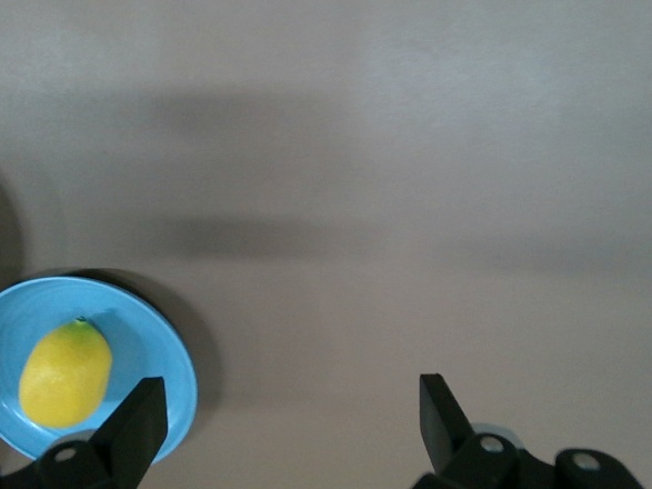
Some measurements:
Quick check: the lemon or the blue plate seen at [32, 308], which is closer to the claw?
Answer:
The answer is the lemon.
